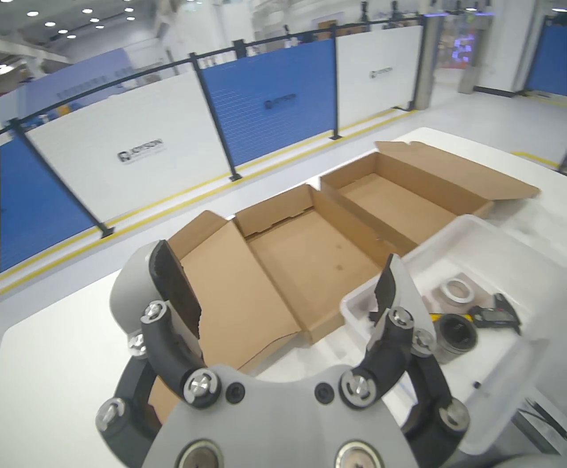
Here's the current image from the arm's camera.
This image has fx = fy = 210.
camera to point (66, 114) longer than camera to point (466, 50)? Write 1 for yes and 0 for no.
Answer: 0
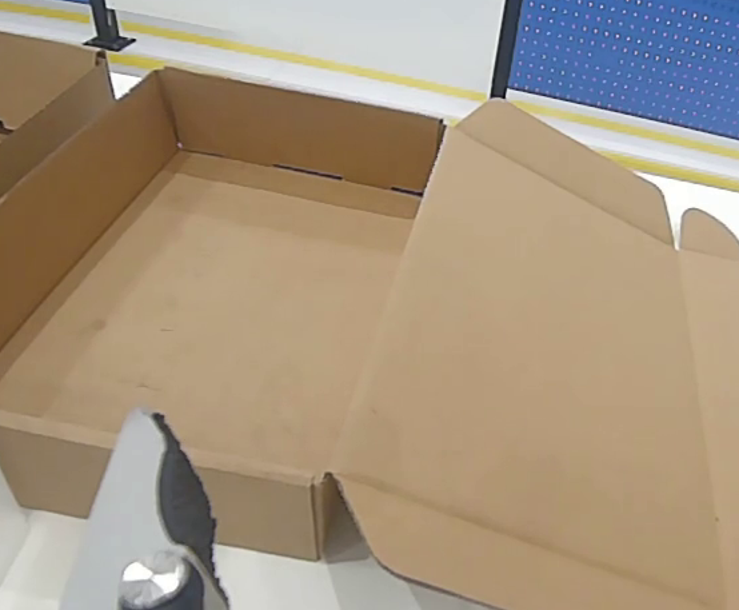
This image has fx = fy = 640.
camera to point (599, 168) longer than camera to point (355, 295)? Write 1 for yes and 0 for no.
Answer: 1
